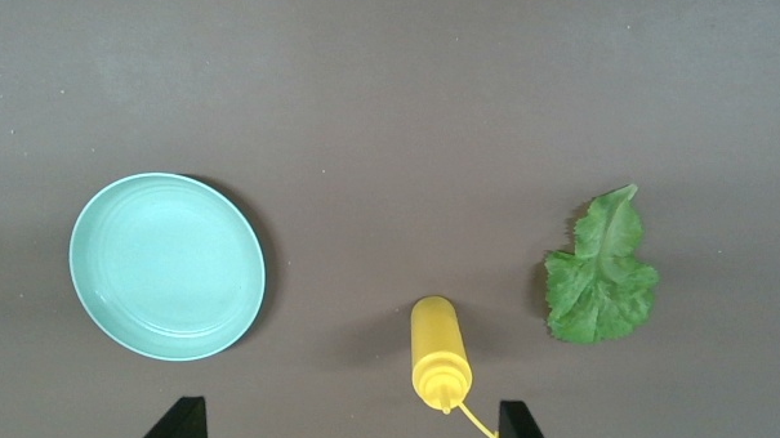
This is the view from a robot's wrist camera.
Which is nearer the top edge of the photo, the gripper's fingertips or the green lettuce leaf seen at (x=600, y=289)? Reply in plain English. The green lettuce leaf seen at (x=600, y=289) is nearer the top of the photo than the gripper's fingertips.
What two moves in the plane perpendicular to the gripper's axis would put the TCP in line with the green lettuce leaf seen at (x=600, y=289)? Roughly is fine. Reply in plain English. You'd move 0.23 meters to the right and 0.04 meters down.
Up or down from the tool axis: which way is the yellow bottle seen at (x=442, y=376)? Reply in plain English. To aim directly at the yellow bottle seen at (x=442, y=376), the end effector must shift, in its own frame, down.
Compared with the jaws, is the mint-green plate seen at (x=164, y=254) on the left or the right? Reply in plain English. Left, judging by the image.
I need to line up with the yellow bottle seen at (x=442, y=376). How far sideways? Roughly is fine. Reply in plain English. Probably 0.05 meters to the right.
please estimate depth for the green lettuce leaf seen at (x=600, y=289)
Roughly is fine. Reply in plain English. Depth: 0.51 meters.
